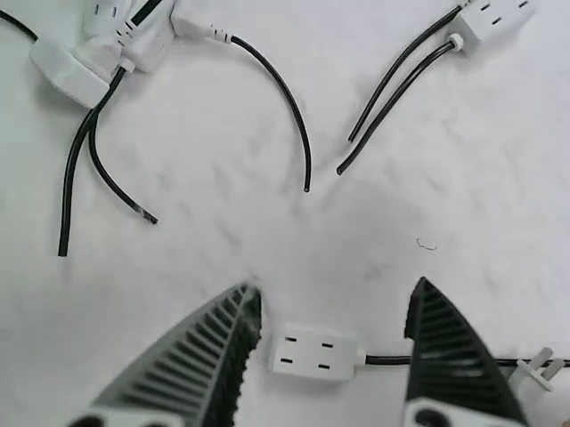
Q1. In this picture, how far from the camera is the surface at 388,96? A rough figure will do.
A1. 251 mm

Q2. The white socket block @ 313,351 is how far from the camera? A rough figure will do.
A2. 244 mm

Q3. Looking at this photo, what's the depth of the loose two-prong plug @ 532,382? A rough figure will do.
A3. 246 mm

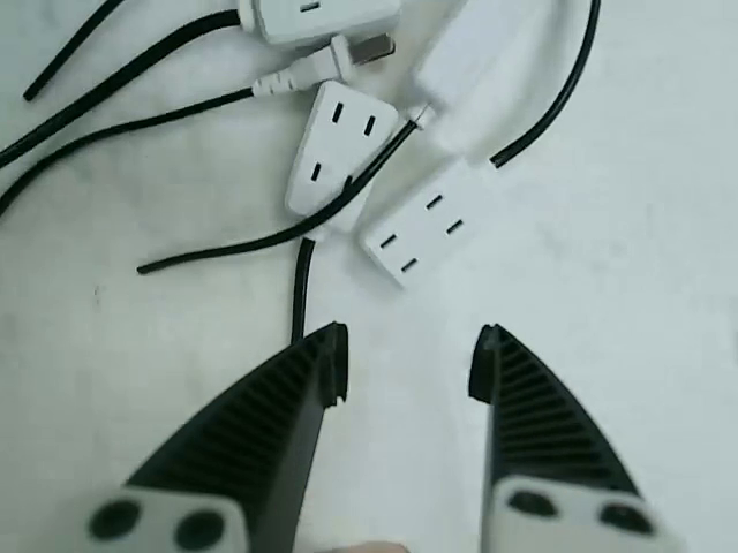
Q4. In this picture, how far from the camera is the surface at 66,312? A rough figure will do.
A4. 226 mm

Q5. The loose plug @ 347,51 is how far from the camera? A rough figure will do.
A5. 181 mm

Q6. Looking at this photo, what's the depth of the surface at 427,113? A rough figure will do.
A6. 200 mm

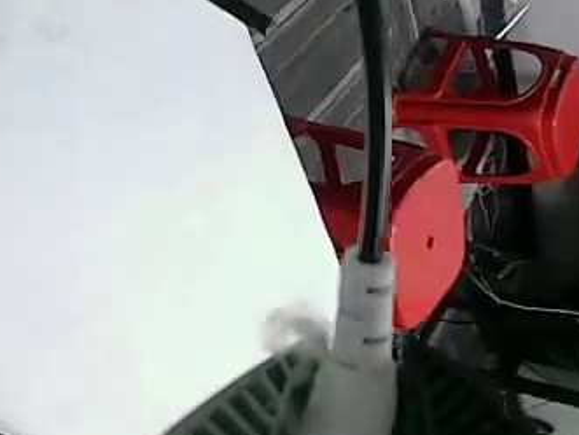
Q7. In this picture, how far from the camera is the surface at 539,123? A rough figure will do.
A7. 1670 mm

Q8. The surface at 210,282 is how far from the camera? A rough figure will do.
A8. 483 mm

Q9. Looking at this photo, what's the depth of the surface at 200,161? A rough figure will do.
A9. 455 mm

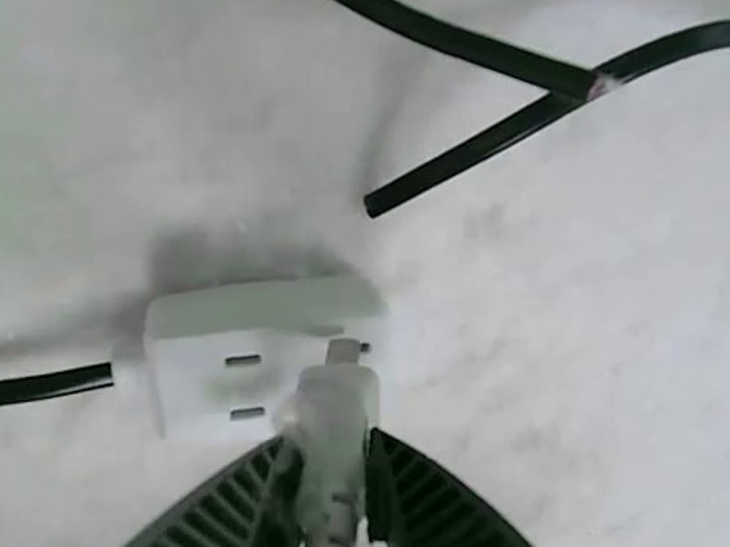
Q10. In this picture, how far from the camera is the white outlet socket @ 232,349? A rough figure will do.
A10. 143 mm

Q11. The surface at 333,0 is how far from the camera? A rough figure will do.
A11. 134 mm

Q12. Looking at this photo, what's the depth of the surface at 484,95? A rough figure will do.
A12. 147 mm

